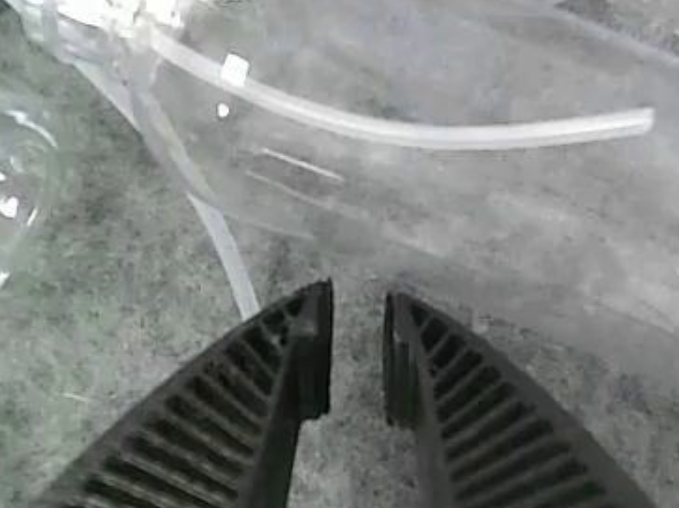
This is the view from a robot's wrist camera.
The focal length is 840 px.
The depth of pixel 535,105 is 0.135 m.
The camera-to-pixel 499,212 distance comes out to 0.137 m.
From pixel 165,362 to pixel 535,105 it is 0.075 m.
